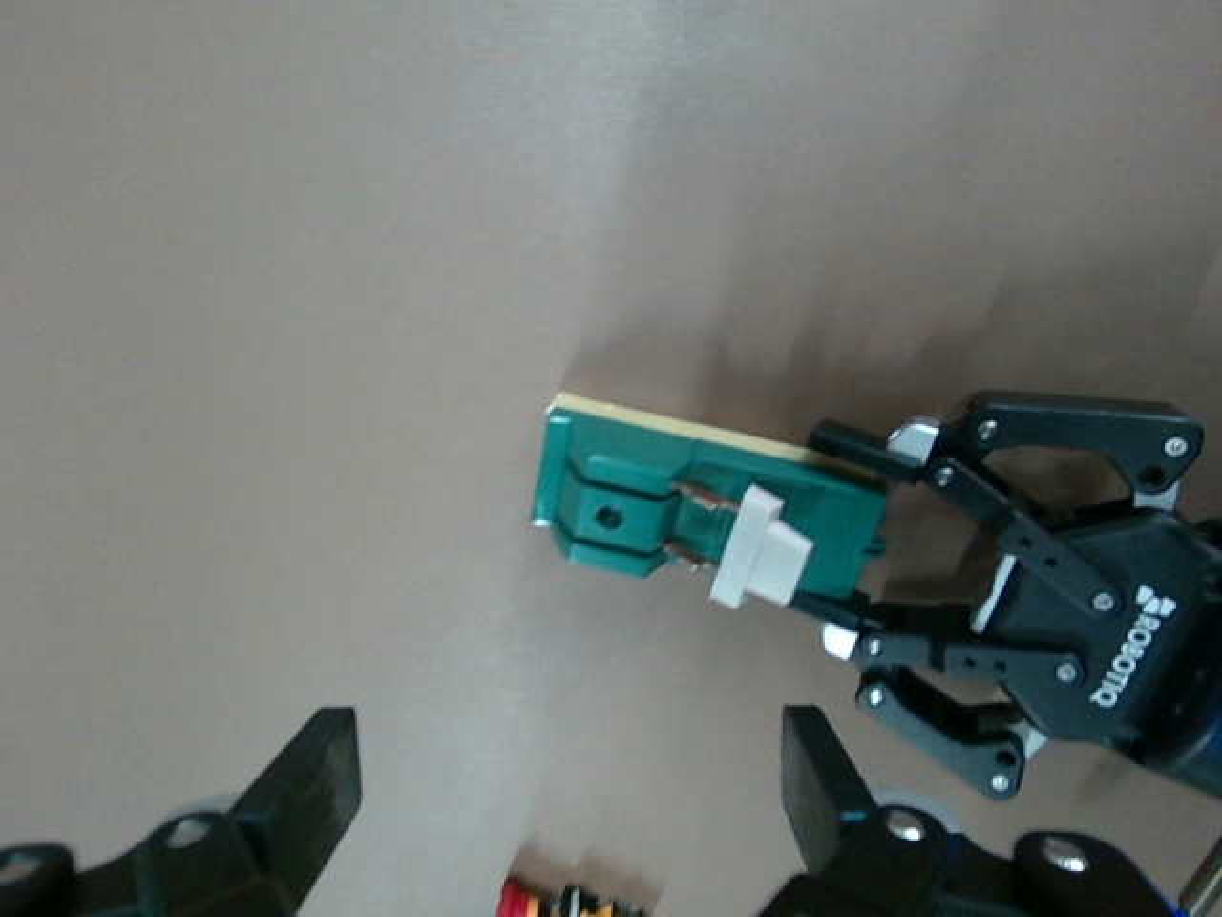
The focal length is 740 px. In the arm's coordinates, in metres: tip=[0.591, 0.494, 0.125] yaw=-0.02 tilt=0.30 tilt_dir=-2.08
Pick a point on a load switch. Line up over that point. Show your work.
Load switch: pixel (699, 518)
Going straight down, the gripper lands at: (617, 548)
Offset right in the image: about 0.026 m
Offset up in the image: about 0.006 m
Image right, in the arm's axes = (cos(yaw), sin(yaw)) = (cos(-0.02), sin(-0.02)) = (1.000, -0.020)
Image up, in the arm's axes = (-sin(yaw), cos(yaw)) = (0.020, 1.000)
Move = offset right * image right + offset up * image up = 0.026 * (1.000, -0.020) + 0.006 * (0.020, 1.000) = (0.026, 0.005) m
Target = tip + move = (0.591, 0.494) + (0.026, 0.005) = (0.617, 0.499) m
Distance to move = sqrt(0.026^2 + 0.005^2) = 0.026 m
Lined up before the move (within 0.02 m)? 0.026 >= 0.02, so no
